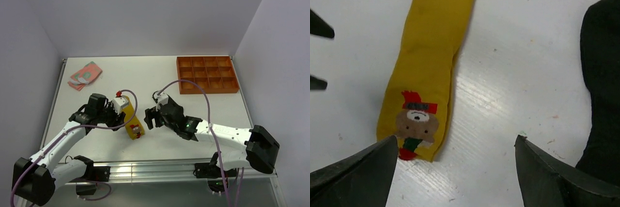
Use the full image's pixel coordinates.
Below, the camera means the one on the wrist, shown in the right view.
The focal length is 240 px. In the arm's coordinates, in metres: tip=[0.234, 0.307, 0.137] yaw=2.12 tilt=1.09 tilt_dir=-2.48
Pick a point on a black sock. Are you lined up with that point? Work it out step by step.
Black sock: at (619, 71)
Where the gripper would land, going straight down: (484, 152)
Offset right in the image ≈ 0.144 m
Offset up in the image ≈ 0.082 m
Image right, in the arm's axes = (cos(yaw), sin(yaw)) = (cos(2.12), sin(2.12)) = (-0.522, 0.853)
Image up, in the arm's axes = (-sin(yaw), cos(yaw)) = (-0.853, -0.522)
Move = offset right * image right + offset up * image up = 0.144 * (-0.522, 0.853) + 0.082 * (-0.853, -0.522) = (-0.145, 0.080) m
Goal = tip + move = (0.234, 0.307) + (-0.145, 0.080) = (0.089, 0.387) m
Distance to move = sqrt((-0.145)^2 + 0.080^2) = 0.166 m
Lined up (within 0.02 m)? 0.166 >= 0.02, so no
